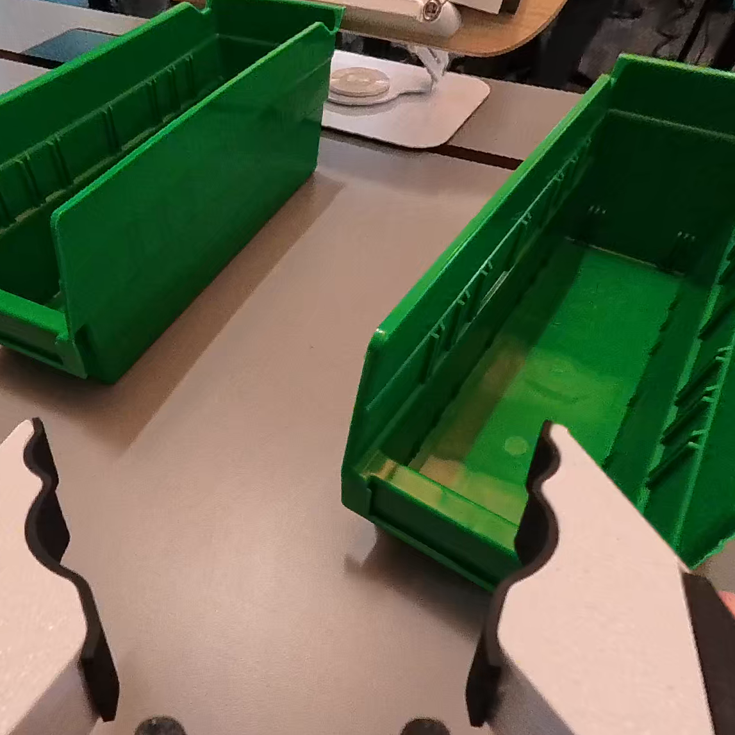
### Distance, point (263, 551) to point (644, 250)? [m] Reply in plain English.
It comes to 0.32 m.

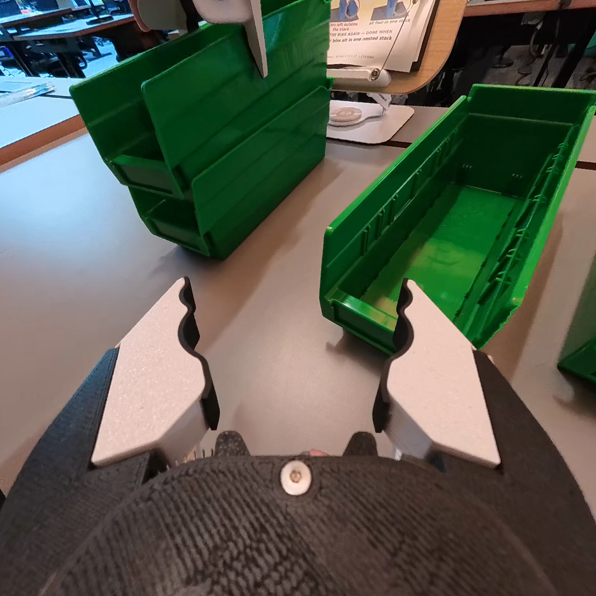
### Distance, point (12, 199) to point (247, 231)? [m] Reply in plain English.
It comes to 0.49 m.

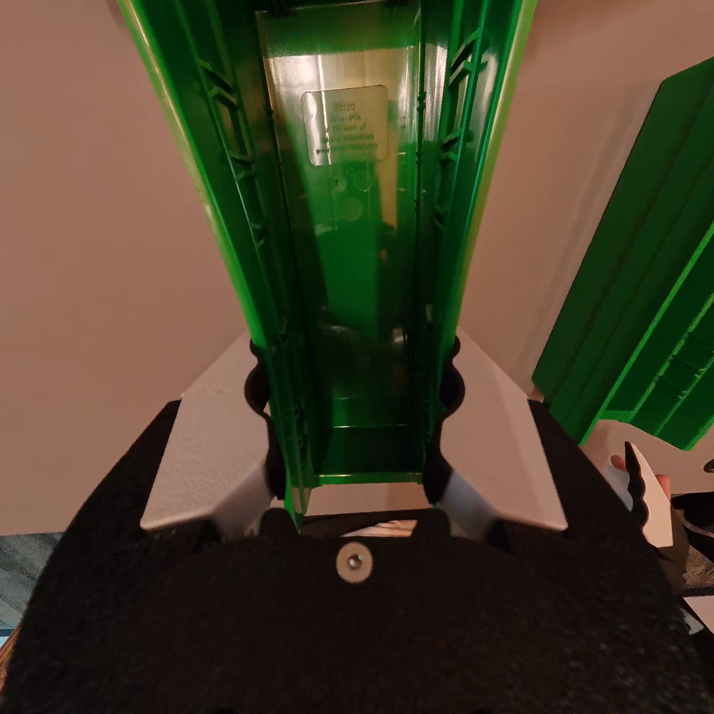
### Distance, point (649, 475) to point (6, 61)? [m] Reply in plain English.
It comes to 0.60 m.

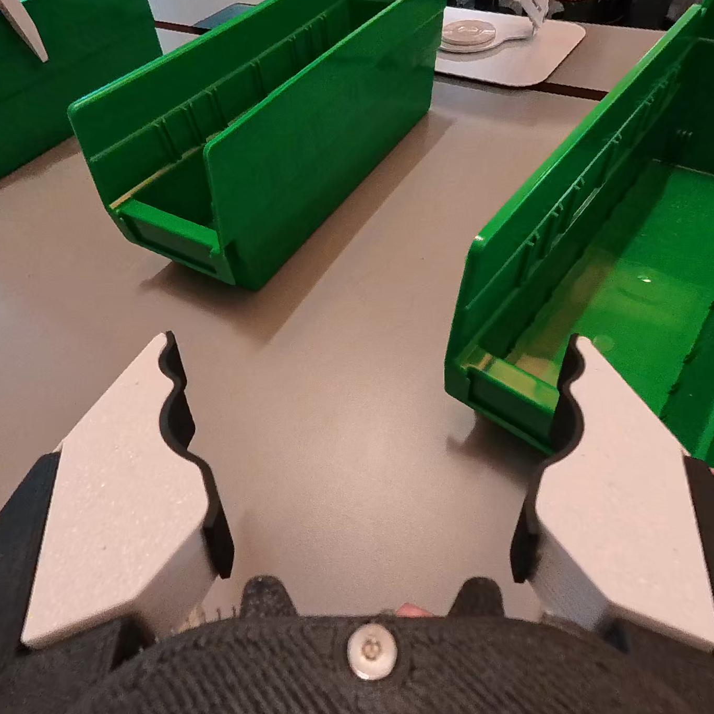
### Distance, point (494, 461) to point (85, 33)? [m] Reply in plain English.
It comes to 0.51 m.

